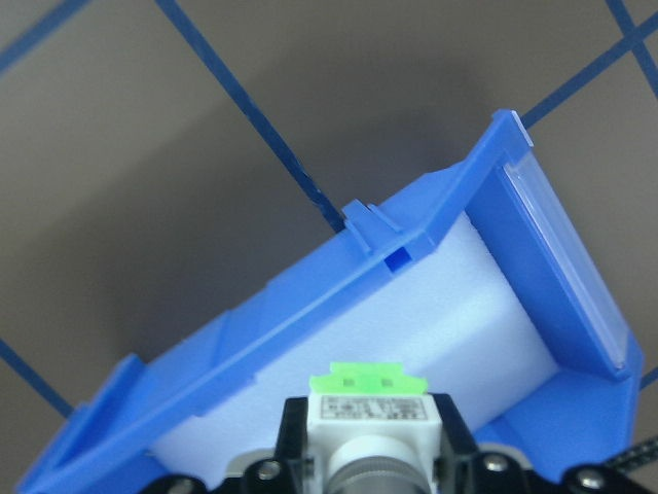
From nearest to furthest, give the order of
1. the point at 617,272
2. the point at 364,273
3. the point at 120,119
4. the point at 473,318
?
the point at 364,273 → the point at 120,119 → the point at 473,318 → the point at 617,272

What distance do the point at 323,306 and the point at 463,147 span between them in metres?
0.194

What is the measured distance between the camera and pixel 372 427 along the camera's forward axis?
13.2cm

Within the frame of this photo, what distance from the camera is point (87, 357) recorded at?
0.348 metres

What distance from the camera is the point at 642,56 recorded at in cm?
33.3

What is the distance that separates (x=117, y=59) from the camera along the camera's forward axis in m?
0.307

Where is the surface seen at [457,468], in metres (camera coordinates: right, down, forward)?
(0.031, 0.056, 0.120)

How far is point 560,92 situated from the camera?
333mm

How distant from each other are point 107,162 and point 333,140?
154mm

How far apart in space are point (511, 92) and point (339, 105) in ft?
0.397

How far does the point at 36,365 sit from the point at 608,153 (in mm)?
448

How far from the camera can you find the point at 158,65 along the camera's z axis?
0.311 m

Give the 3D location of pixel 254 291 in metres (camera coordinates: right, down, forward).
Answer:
(-0.058, 0.033, 0.347)

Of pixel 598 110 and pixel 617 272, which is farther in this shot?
pixel 617 272

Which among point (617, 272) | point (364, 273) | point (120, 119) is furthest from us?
point (617, 272)

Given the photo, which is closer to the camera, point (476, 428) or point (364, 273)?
point (364, 273)

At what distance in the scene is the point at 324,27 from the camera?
12.34 inches

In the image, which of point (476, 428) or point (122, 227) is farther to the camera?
point (476, 428)

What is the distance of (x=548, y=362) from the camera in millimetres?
356

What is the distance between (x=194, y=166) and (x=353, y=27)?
0.141m

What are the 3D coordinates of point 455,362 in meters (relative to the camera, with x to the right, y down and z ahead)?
(0.090, 0.085, 0.349)

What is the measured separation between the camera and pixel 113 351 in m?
0.349

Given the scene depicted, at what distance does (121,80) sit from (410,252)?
0.233 metres
